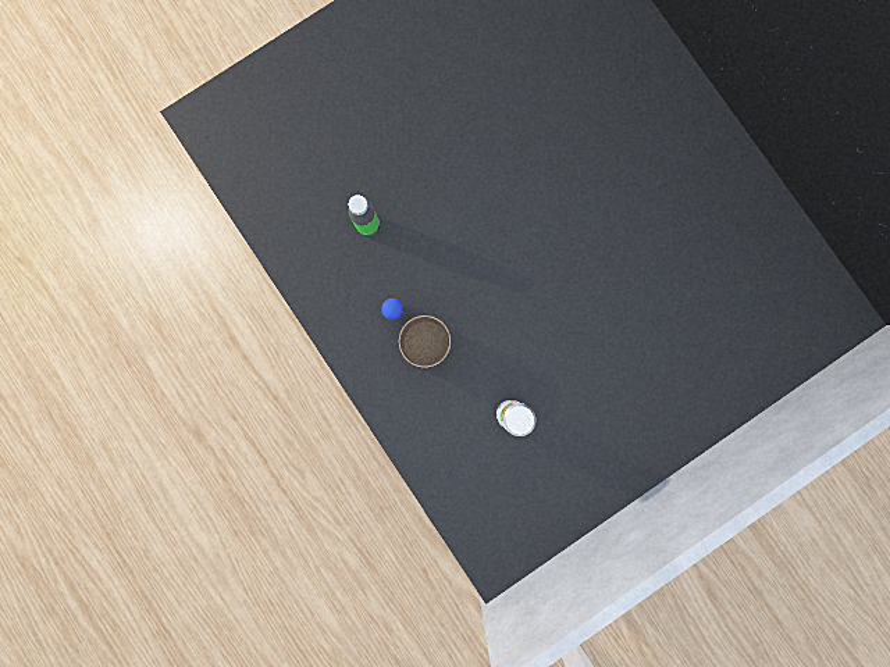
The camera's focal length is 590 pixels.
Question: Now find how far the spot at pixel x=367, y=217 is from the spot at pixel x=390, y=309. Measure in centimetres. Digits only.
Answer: 16.8

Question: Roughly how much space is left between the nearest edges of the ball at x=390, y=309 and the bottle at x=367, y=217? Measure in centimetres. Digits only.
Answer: 12.7

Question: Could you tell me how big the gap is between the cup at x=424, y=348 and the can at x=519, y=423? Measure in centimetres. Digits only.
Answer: 13.2

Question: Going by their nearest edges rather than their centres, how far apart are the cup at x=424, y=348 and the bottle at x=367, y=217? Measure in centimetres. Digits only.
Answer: 18.4

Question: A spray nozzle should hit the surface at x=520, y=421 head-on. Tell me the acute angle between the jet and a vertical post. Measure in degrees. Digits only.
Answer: 0

